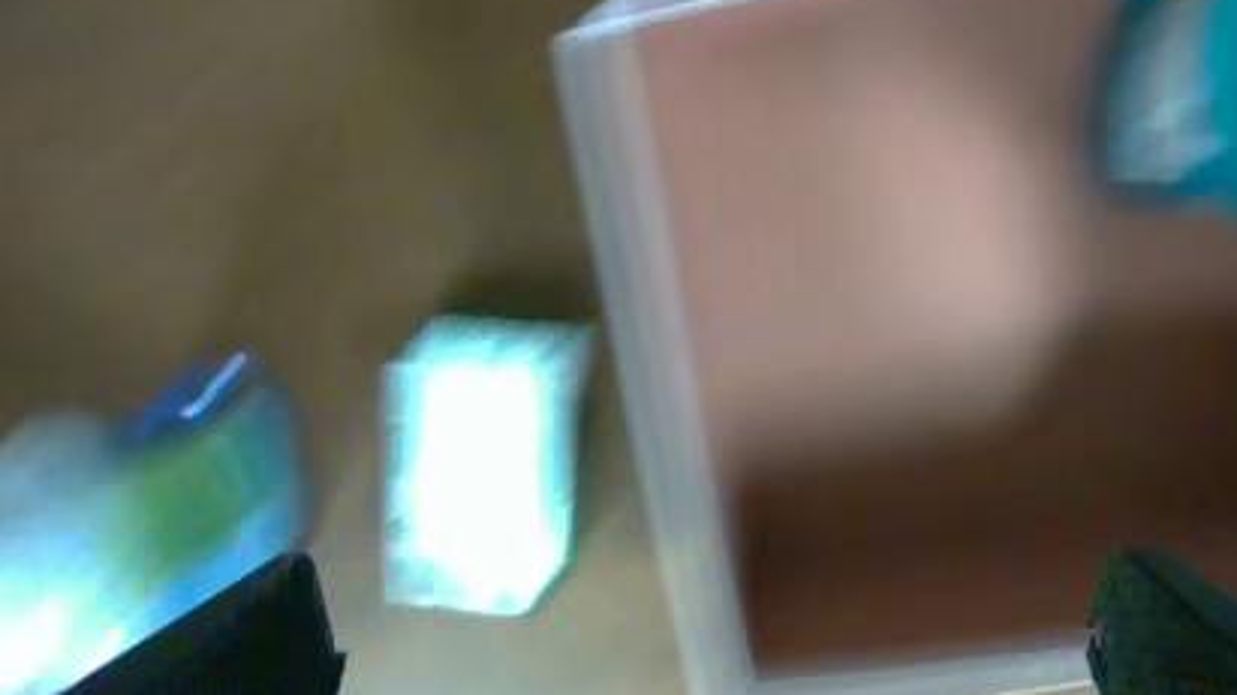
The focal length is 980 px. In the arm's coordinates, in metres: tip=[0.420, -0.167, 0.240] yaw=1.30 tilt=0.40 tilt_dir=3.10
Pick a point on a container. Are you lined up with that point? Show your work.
Container: pixel (985, 374)
Spot straight below the gripper: (792, 307)
Error right in the image: about 0.066 m
Error up in the image: about -0.022 m
Image right, in the arm's axes = (cos(yaw), sin(yaw)) = (cos(1.30), sin(1.30)) = (0.267, 0.964)
Image up, in the arm's axes = (-sin(yaw), cos(yaw)) = (-0.964, 0.267)
Move = error right * image right + error up * image up = 0.066 * (0.267, 0.964) + (-0.022) * (-0.964, 0.267) = (0.039, 0.058) m
New position = tip + move = (0.420, -0.167) + (0.039, 0.058) = (0.459, -0.109) m
Distance to move = sqrt(0.039^2 + 0.058^2) = 0.070 m
Lined up (within 0.02 m)? 0.070 >= 0.02, so no
